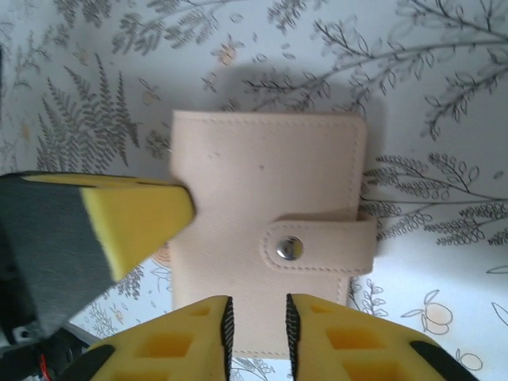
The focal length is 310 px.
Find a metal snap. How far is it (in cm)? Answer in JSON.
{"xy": [290, 248], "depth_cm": 12.2}
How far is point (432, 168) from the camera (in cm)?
11.3
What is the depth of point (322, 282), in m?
0.129
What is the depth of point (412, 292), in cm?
12.5
